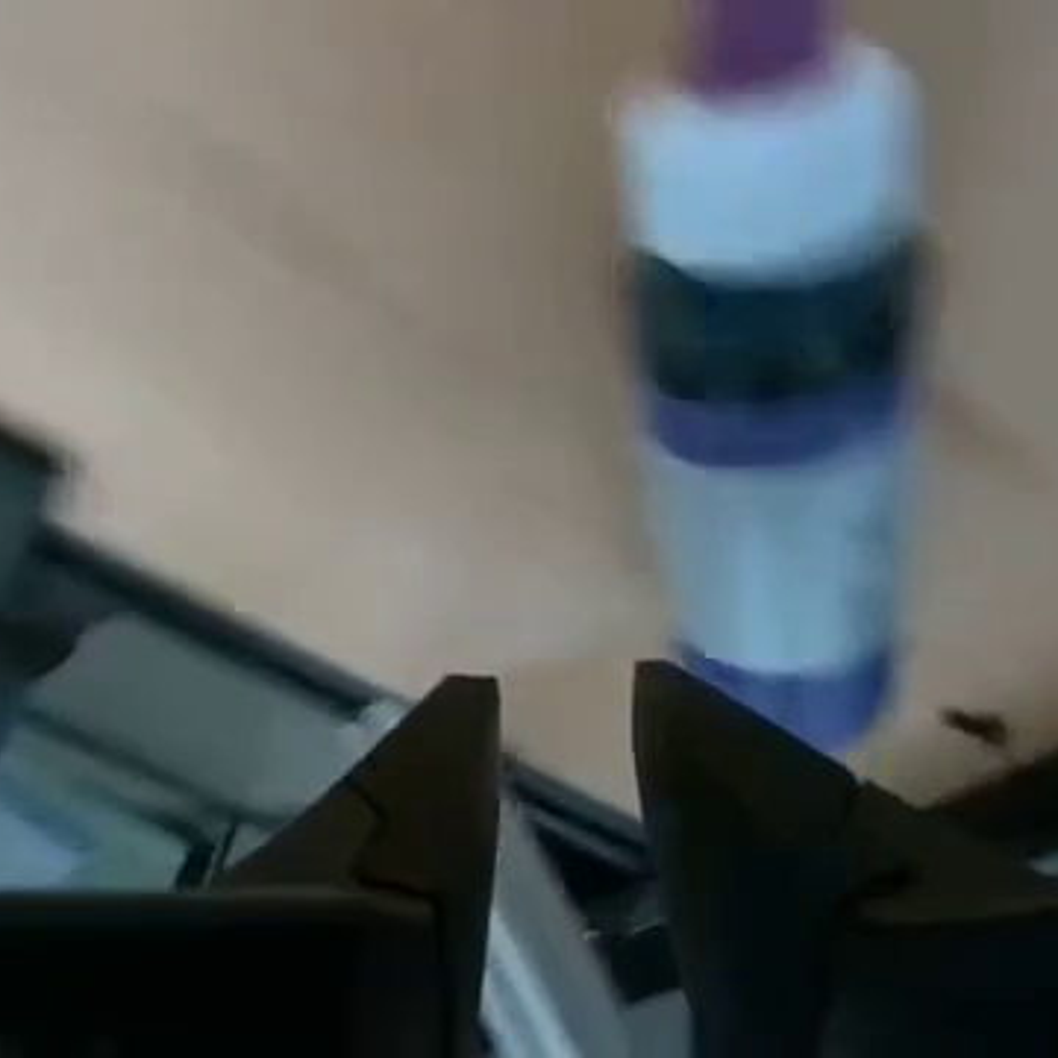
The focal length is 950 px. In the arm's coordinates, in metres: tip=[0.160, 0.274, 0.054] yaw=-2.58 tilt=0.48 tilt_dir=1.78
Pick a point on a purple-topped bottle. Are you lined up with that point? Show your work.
Purple-topped bottle: pixel (777, 351)
Spot straight below the gripper: (605, 413)
Error right in the picture ≈ 0.017 m
Error up in the picture ≈ 0.034 m
Picture right, in the arm's axes = (cos(yaw), sin(yaw)) = (cos(-2.58), sin(-2.58)) = (-0.846, -0.533)
Picture up, in the arm's axes = (-sin(yaw), cos(yaw)) = (0.533, -0.846)
Move = error right × picture right + error up × picture up = 0.017 × (-0.846, -0.533) + 0.034 × (0.533, -0.846) = (0.004, -0.038) m
Goal = tip + move = (0.160, 0.274) + (0.004, -0.038) = (0.164, 0.236) m
Distance to move = √(0.004² + (-0.038)²) = 0.038 m
Lined up (within 0.02 m)? 0.038 ≥ 0.02, so no
